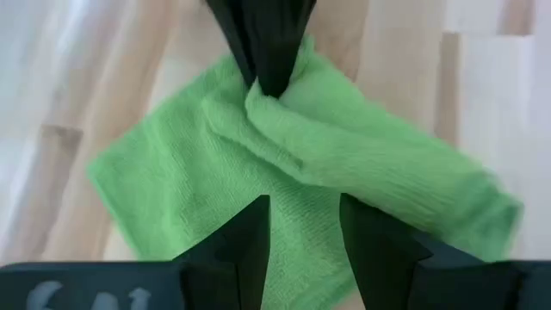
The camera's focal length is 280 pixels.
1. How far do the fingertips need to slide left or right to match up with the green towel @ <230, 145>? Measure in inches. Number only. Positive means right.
-1.5
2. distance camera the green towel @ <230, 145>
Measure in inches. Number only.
6.6
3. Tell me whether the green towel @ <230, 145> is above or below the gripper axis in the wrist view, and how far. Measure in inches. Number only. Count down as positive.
-0.2
